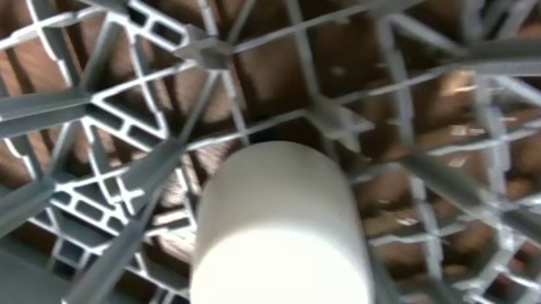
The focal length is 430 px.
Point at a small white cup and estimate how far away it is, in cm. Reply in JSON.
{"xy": [280, 262], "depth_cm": 12.7}
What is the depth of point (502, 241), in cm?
21.9
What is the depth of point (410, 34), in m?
0.196
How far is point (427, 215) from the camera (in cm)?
21.1
